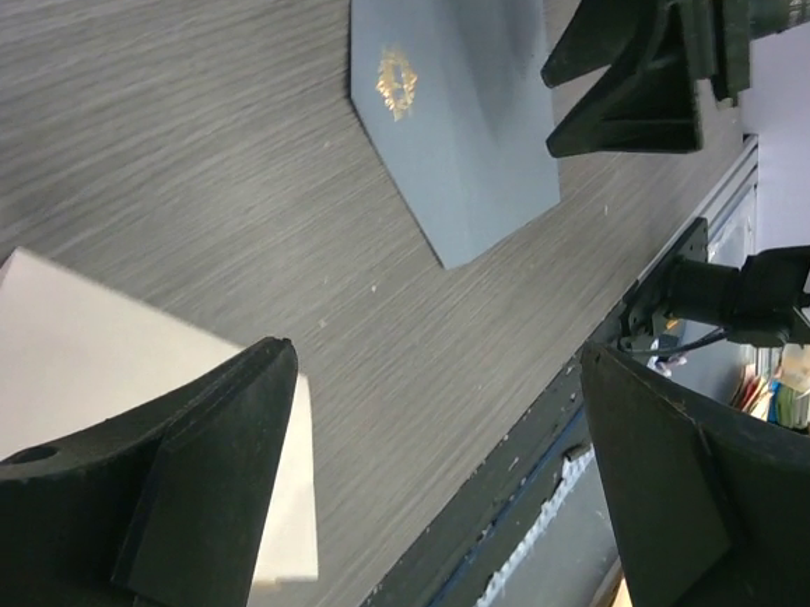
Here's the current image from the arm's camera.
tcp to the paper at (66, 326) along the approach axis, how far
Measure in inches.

1.1

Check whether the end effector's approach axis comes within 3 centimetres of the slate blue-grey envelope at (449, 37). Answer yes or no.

Yes

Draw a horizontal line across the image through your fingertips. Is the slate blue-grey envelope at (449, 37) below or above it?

Above

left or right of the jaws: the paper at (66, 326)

left

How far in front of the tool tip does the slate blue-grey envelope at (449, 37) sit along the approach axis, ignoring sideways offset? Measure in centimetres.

21.1

